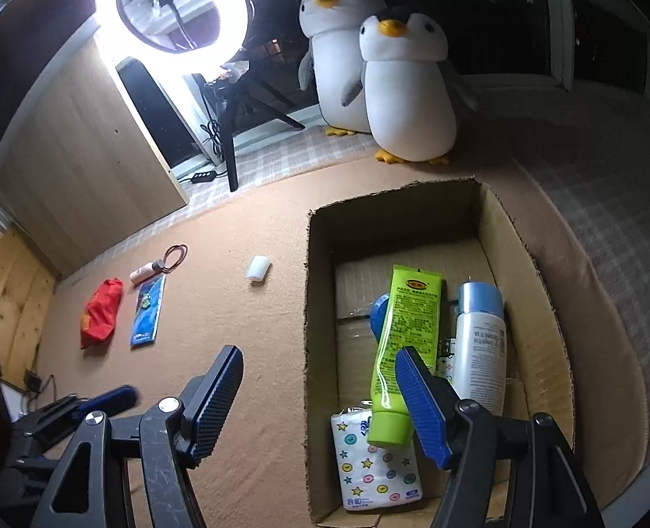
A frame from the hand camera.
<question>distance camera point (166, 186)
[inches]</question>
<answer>Point (166, 186) sits about 17.7 in away.</answer>
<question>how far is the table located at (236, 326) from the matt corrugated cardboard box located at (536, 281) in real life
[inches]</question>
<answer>Around 11.3 in.</answer>
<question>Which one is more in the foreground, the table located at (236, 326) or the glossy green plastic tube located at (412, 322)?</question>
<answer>Closer: the glossy green plastic tube</answer>
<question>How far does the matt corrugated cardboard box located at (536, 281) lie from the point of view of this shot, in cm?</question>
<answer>Close to 15.6 cm.</answer>
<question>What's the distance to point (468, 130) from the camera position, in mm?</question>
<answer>The depth is 368 mm.</answer>
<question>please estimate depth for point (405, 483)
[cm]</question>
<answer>It's roughly 13.3 cm from the lens.</answer>
